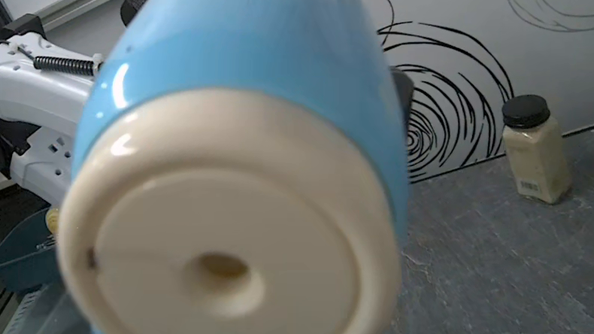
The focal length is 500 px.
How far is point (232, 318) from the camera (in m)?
0.07
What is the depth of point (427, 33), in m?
0.67
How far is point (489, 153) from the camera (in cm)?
72.1
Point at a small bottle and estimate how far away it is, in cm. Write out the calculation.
Location: (532, 131)
Edge pixels: (519, 95), (551, 203)
Span in pixels = √((551 - 519)² + (203 - 95)²) = 113 px
Actual span ≈ 11.4 cm
Depth = focal length × actual span / span in pixels = 500 × 11.4 / 113 = 50.4 cm
